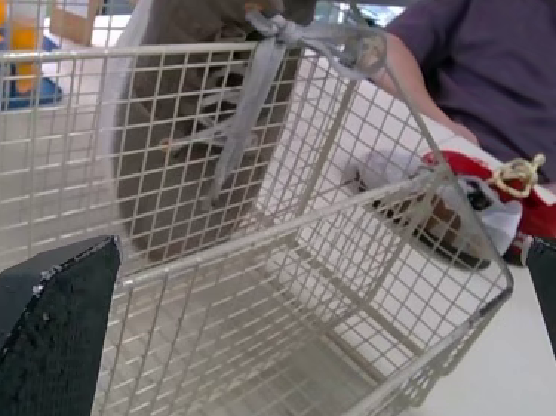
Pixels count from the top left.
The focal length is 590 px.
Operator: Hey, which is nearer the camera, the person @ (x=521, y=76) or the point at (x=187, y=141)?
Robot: the point at (x=187, y=141)
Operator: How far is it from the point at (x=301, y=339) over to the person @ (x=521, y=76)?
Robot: 0.768 metres
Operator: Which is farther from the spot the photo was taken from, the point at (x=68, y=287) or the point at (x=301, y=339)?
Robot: the point at (x=301, y=339)
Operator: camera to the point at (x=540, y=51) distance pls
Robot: 0.941 metres
